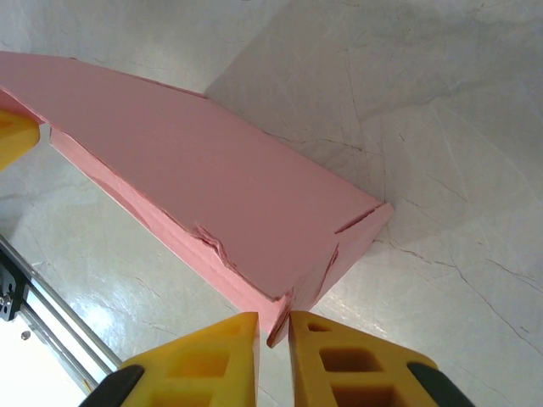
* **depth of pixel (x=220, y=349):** 7.0 centimeters
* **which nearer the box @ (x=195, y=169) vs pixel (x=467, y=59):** The box @ (x=195, y=169)
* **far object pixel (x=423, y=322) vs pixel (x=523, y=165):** Pixel (x=423, y=322)
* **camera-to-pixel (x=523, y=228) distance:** 16.3 centimeters
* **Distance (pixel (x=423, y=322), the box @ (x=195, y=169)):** 16.2 centimeters
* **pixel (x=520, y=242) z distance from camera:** 16.4 centimeters
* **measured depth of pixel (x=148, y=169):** 9.1 centimeters
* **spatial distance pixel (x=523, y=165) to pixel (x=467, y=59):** 5.9 centimeters
